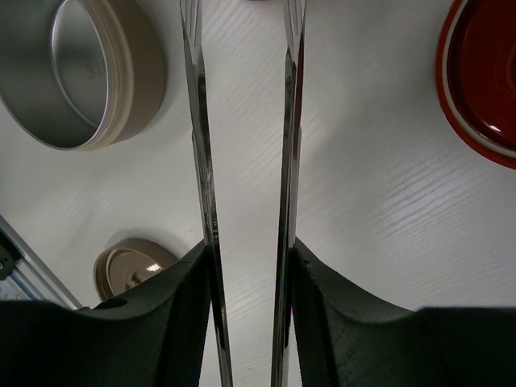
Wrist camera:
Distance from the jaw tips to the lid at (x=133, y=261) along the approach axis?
About 6.8cm, forward only.
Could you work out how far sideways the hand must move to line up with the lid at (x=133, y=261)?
Something like 11.7cm left.
